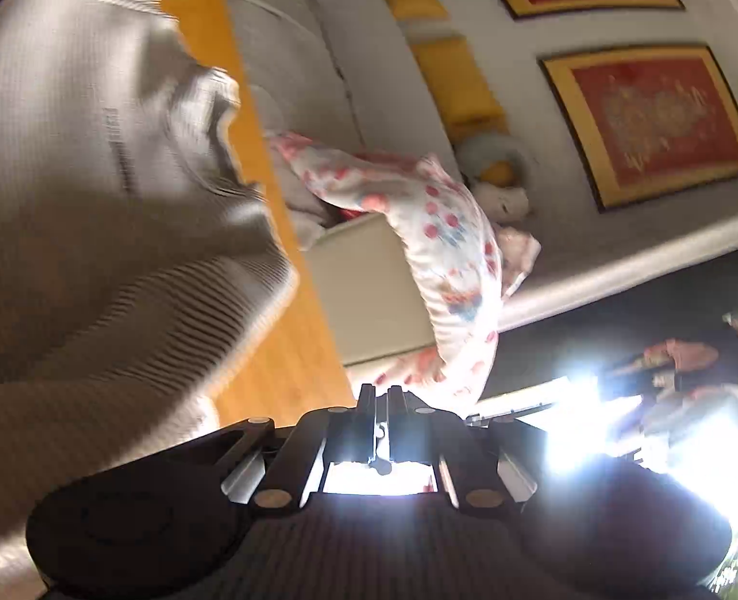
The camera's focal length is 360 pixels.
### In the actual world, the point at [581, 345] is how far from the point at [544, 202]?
56cm.

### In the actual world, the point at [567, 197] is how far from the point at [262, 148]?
124cm.

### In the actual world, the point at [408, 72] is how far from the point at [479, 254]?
94cm.

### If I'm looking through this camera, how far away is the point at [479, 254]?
55cm.

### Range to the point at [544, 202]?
122cm.

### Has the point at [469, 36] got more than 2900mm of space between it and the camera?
No.

